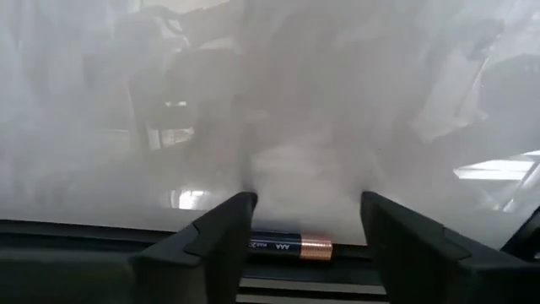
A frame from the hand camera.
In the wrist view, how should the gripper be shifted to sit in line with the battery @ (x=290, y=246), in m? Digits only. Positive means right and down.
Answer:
[-0.002, 0.020]
